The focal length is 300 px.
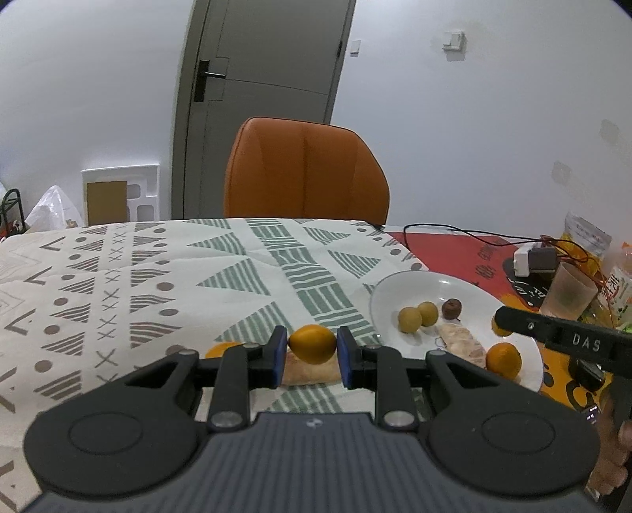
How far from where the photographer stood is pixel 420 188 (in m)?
1.07

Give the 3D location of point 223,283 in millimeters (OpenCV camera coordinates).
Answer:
(-97, 22, 307)

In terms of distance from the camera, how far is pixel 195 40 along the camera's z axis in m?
1.07

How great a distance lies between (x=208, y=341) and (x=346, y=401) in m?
0.12

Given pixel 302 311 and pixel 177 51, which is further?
pixel 177 51

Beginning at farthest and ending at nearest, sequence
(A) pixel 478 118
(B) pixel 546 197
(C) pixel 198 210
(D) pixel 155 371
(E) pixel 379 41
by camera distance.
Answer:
(C) pixel 198 210 → (E) pixel 379 41 → (A) pixel 478 118 → (B) pixel 546 197 → (D) pixel 155 371

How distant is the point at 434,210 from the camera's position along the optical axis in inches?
40.01

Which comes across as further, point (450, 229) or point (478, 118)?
point (478, 118)

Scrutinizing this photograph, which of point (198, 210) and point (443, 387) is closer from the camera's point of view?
point (443, 387)

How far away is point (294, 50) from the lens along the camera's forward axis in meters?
1.29

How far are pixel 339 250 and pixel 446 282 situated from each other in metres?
0.16

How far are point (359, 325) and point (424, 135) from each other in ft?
3.22

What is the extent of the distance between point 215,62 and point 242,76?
6.72 inches

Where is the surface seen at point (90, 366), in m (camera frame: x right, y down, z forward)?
(-0.174, 0.081, 0.170)

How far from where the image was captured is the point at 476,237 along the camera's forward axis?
63.9 cm

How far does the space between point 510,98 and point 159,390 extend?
1.01m

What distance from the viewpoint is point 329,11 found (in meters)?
1.22

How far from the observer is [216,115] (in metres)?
1.34

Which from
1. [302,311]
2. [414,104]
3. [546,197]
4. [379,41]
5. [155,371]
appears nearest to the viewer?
[155,371]

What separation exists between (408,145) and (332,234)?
832 millimetres

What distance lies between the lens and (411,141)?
1070 mm

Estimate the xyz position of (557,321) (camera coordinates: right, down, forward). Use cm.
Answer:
(15.0, 3.6, 13.1)

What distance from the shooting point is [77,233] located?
330 millimetres
